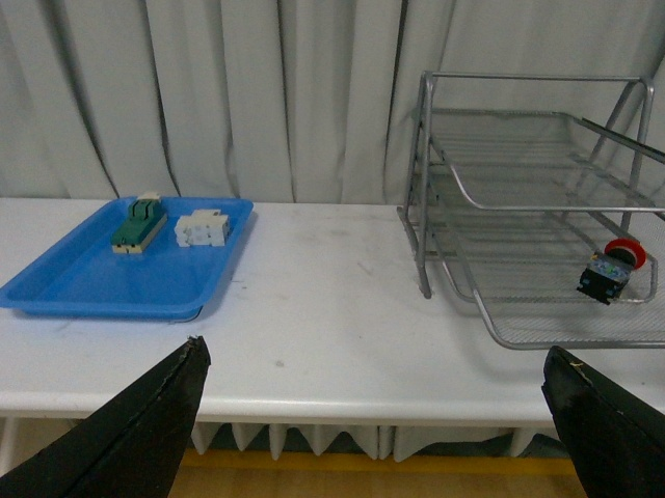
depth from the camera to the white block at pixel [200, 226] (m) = 0.647
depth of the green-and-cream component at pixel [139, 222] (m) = 0.670
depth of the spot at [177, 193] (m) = 0.753
